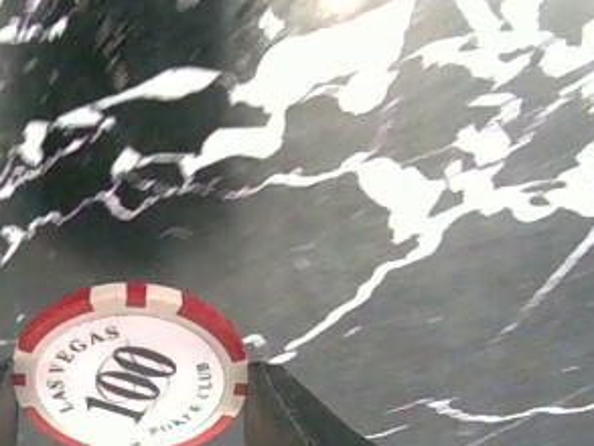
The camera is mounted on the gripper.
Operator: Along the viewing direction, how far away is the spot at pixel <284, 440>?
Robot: 10.4 cm.
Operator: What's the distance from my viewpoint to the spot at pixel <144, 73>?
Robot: 15.1 cm.
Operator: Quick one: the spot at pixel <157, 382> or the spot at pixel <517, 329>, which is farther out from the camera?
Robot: The spot at pixel <517, 329>.
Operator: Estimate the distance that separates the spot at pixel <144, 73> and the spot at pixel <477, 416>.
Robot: 11.2 cm.
